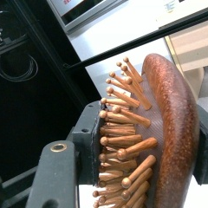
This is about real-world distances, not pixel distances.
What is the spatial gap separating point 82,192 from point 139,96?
0.337m

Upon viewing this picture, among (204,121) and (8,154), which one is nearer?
(204,121)

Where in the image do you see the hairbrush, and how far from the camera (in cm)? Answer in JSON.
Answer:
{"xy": [158, 143], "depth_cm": 8.0}

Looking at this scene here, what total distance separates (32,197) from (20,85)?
4.701 ft

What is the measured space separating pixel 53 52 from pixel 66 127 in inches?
23.03

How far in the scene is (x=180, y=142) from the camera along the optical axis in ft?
0.216

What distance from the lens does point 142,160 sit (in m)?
0.086

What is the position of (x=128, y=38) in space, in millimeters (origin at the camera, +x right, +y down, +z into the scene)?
(175, -457, 1303)

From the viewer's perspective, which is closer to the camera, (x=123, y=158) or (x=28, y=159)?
(x=123, y=158)

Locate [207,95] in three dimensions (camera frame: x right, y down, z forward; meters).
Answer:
(0.844, -0.067, 1.448)

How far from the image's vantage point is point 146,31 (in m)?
1.213

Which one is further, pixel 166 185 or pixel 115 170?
pixel 115 170

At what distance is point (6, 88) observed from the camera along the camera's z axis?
1.317 m

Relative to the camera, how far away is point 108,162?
89 mm

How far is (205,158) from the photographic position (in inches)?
3.07

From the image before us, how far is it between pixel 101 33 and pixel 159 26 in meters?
0.441

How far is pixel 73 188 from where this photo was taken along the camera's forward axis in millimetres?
57

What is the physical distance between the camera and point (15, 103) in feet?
4.405
